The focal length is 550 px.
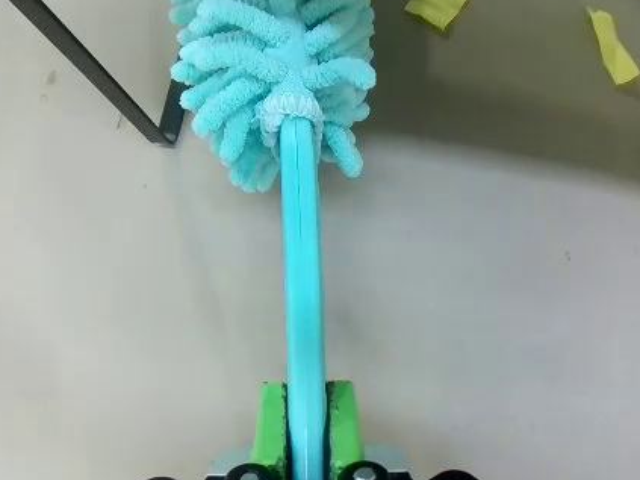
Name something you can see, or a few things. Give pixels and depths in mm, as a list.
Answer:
- duster (300, 256): 134 mm

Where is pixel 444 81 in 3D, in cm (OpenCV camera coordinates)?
(6.3, -7.9, 26.1)

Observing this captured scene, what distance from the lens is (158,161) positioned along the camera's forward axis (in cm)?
26.6

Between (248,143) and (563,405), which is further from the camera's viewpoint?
(563,405)

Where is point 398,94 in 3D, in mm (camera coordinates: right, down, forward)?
(39, -71, 261)

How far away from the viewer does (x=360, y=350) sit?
0.775ft

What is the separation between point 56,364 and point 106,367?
0.097 feet

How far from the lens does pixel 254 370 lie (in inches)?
9.40

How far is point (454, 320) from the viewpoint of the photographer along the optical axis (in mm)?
235

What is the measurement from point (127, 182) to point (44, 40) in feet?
0.40

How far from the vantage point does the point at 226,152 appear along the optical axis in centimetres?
15.3

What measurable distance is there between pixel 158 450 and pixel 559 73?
10.71 inches

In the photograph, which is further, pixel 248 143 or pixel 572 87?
pixel 572 87

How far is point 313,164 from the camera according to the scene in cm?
14.1

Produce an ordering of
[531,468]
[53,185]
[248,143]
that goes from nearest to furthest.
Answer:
[248,143] < [531,468] < [53,185]

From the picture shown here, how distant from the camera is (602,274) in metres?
0.23

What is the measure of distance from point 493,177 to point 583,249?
0.177ft

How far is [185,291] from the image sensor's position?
250 mm
